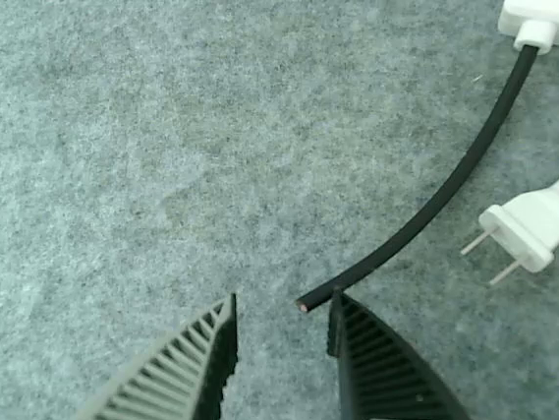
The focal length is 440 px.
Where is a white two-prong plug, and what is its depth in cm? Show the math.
Pixel: (525, 220)
Endpoints: (525, 193), (553, 253)
Size in the image = sqrt((553 - 525)^2 + (253 - 193)^2) = 66 px
Actual size ≈ 2.0 cm
Distance = focal length * actual size / size in the image = 440 * 2.0 / 66 = 13.3 cm
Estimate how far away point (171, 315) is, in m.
0.16
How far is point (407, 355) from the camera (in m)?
0.10
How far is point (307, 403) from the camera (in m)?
0.15
